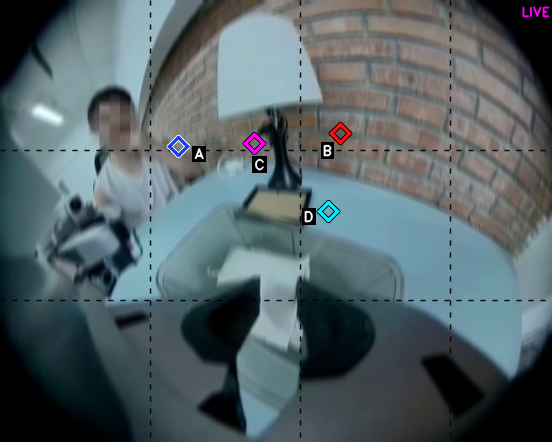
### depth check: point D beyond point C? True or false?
false

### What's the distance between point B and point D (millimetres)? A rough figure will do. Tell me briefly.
From point B to point D it is 206 millimeters.

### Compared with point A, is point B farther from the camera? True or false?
false

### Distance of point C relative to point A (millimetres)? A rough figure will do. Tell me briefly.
The 3D distance between point A and point C comes to 994 millimeters.

